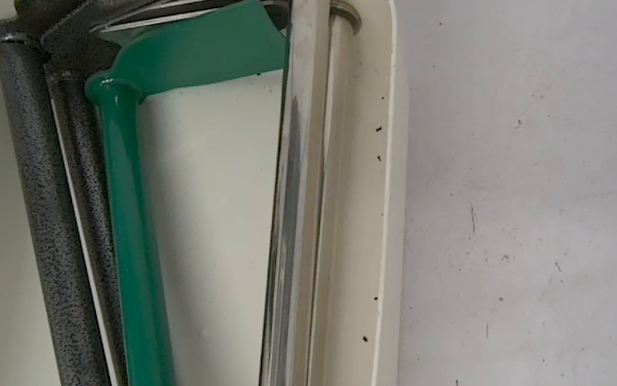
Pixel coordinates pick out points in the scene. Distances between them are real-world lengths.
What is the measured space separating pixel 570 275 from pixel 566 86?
10.4 centimetres

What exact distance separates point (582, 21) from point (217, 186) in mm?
241

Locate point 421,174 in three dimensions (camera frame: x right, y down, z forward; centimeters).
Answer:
(6.8, -1.0, 31.0)

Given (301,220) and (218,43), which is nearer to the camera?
(301,220)

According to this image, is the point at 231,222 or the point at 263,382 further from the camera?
the point at 231,222

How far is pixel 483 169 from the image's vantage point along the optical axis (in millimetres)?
299

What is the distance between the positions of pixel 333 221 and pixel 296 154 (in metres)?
0.041

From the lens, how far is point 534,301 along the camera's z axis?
271 mm

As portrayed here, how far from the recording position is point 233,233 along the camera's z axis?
1.103ft

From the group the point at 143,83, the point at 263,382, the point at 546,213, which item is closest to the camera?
the point at 263,382

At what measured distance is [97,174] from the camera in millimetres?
340

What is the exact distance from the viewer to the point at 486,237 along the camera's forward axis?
0.945ft

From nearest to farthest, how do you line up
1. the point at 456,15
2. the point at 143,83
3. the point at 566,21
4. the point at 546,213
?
the point at 546,213 → the point at 566,21 → the point at 456,15 → the point at 143,83

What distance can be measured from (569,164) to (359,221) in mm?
125

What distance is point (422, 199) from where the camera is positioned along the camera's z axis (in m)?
0.306

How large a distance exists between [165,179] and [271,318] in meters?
0.140

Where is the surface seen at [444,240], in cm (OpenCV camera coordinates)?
(7.8, 2.6, 29.5)

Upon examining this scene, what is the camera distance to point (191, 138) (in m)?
0.363

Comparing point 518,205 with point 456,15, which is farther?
point 456,15

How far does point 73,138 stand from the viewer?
0.342 meters

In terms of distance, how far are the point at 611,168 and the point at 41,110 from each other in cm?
32.3

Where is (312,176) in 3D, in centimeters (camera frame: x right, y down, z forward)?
(0.3, -0.7, 27.3)

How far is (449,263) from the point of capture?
0.955ft
